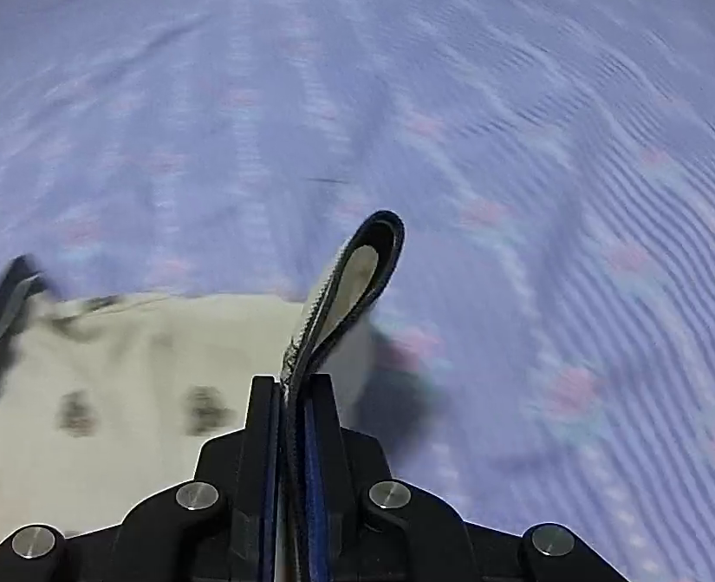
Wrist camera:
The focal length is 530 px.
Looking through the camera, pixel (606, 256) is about 0.208 metres away.
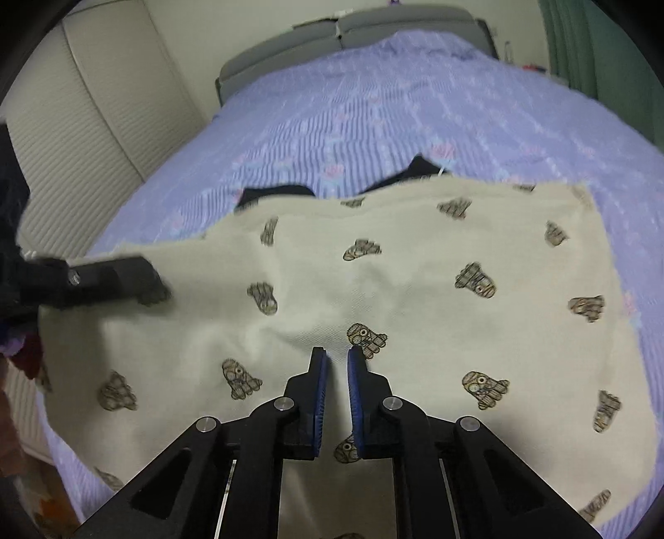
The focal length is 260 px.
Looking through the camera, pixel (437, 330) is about 0.112 metres away.
